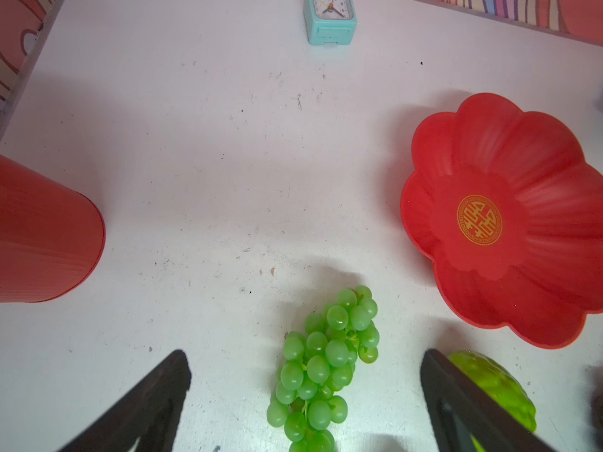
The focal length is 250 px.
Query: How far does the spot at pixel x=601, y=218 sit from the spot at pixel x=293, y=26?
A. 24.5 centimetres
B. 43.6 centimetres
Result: B. 43.6 centimetres
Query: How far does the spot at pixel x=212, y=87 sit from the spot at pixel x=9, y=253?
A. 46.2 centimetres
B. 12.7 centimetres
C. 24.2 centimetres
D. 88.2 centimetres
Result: C. 24.2 centimetres
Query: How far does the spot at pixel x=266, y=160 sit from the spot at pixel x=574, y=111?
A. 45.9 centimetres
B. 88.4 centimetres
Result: A. 45.9 centimetres
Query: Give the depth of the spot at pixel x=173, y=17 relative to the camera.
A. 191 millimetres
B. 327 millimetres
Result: B. 327 millimetres
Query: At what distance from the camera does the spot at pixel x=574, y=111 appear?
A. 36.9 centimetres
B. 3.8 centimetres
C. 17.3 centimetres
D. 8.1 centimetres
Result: A. 36.9 centimetres
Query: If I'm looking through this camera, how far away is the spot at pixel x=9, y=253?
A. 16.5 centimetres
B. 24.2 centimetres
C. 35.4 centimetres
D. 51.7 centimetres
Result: A. 16.5 centimetres
